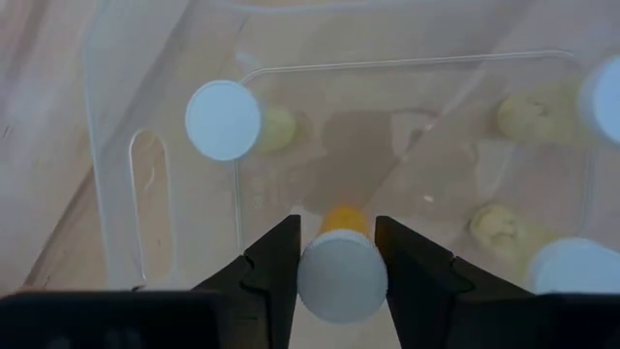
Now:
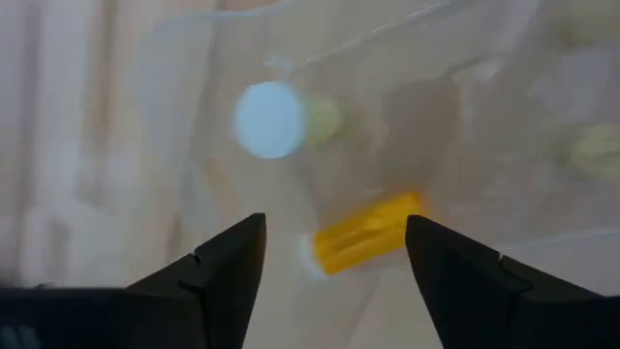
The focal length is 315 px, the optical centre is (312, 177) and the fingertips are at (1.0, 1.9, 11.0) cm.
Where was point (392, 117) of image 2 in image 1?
[333, 142]
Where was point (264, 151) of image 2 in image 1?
[213, 152]
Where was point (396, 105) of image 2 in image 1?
[342, 132]
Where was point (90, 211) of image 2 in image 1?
out of view
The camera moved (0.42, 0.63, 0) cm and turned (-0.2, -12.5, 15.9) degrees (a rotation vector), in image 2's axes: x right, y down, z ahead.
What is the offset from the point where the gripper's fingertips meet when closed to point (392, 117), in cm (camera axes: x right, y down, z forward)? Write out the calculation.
Match in image 1: (333, 142)
Lens distortion: small
Corrected for the turn = (333, 142) rotated by (0.2, 12.5, -15.9) degrees = (392, 125)
Disparity in y = 125 - 117 = 8 px, too small to triangulate
Depth: about 16.1 cm
Right of the camera = (x - centre x) * depth / focal length = (392 - 312) * 16.1 / 315 = 4.1 cm
Down from the camera = (y - centre y) * depth / focal length = (117 - 177) * 16.1 / 315 = -3.1 cm
Offset = (right, down, depth) - fingertips = (4.1, -3.1, 16.1) - (1.0, 1.9, 11.0) = (3.1, -5.0, 5.1) cm
If I closed now, would that point be between the fingertips? no
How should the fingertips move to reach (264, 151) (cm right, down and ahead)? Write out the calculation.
Match in image 1: (213, 152)
Lens distortion: small
Corrected for the turn = (213, 152) rotated by (0.2, 12.5, -15.9) degrees = (281, 170)
Disparity in y = 170 - 151 = 19 px
Pixels from centre = 170 - 177 = -7 px
Depth = (focal length * move down - pixels from centre * move ahead) / disparity = (315 * 0.63 - (-7) * 0) / 19 = (198.45 - 0) / 19 = 198.45 / 19 = 10.4 cm
Right of the camera = (x - centre x) * depth / focal length = (264 - 312) * 10.4 / 315 = -1.6 cm
Down from the camera = (y - centre y) * depth / focal length = (151 - 177) * 10.4 / 315 = -0.9 cm
Offset = (right, down, depth) - fingertips = (-1.6, -0.9, 10.4) - (1.0, 1.9, 11.0) = (-2.6, -2.8, -0.6) cm
If I closed now, would that point be between the fingertips? no
